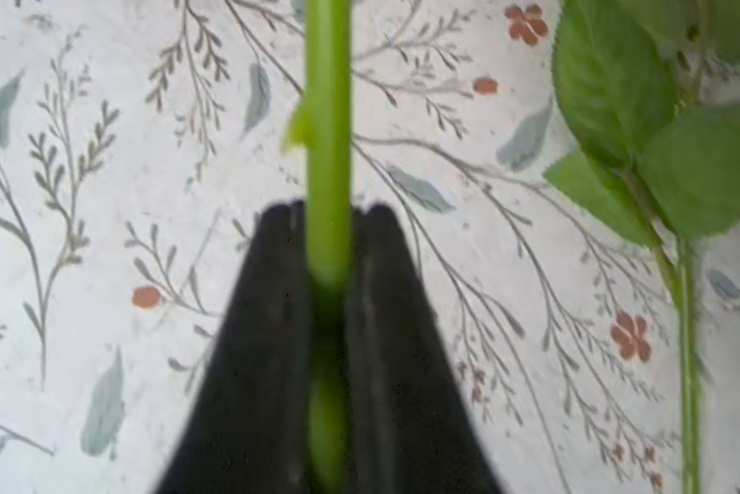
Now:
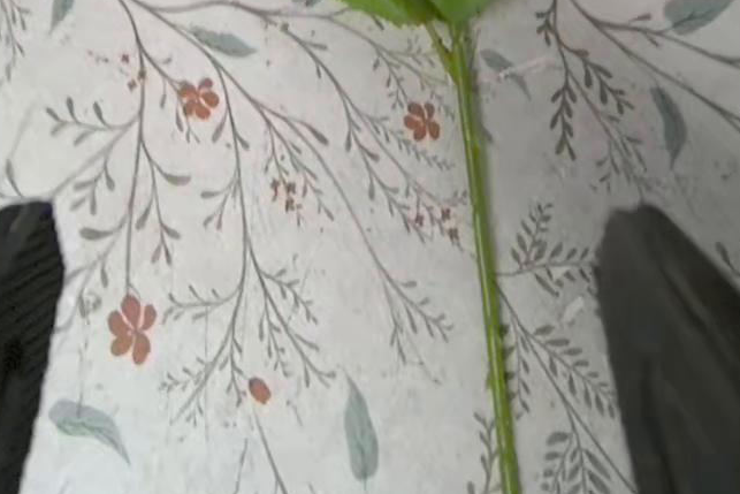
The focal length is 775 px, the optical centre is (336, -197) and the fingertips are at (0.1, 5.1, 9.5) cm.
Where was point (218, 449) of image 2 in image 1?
out of view
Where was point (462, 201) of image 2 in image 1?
[669, 444]
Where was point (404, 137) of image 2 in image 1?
[609, 351]
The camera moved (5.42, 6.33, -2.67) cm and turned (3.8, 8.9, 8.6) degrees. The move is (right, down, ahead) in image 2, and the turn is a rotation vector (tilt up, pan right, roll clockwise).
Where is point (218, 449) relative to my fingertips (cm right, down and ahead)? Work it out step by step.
In image 1: out of view, so can't triangulate
Depth by eye: about 25.6 cm
Right of the camera: about -3.9 cm
Down from the camera: about 20.0 cm
Offset = (right, down, depth) - fingertips = (-3.9, 20.0, 25.6) - (0.1, 5.1, 9.5) = (-4.0, 14.9, 16.1) cm
Between the fingers? no
